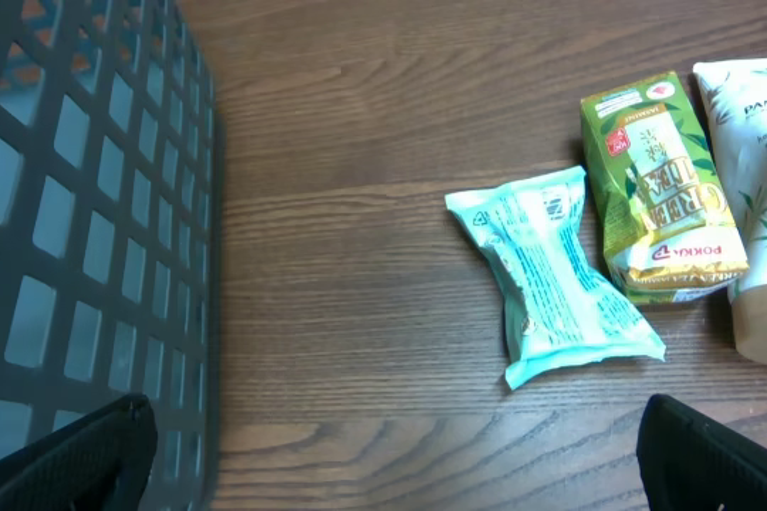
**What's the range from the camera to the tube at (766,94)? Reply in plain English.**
The picture puts the tube at (766,94) at a depth of 27.3 cm.

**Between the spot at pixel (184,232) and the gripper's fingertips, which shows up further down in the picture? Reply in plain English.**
The gripper's fingertips are further down in the picture.

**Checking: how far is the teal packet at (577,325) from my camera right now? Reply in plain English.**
In this image, the depth of the teal packet is roughly 23.9 cm.

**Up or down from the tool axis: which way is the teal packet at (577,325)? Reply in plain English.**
In the tool frame, pointing straight at the teal packet at (577,325) requires the gripper to move down.

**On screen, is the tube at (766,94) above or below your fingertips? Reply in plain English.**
The tube at (766,94) appears above the fingertips in the photo.

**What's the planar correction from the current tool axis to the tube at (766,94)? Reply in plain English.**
Aligning the claw with the tube at (766,94) in the gripper frame takes 22.6 cm to the right and 3.9 cm up.

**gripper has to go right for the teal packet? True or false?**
True.

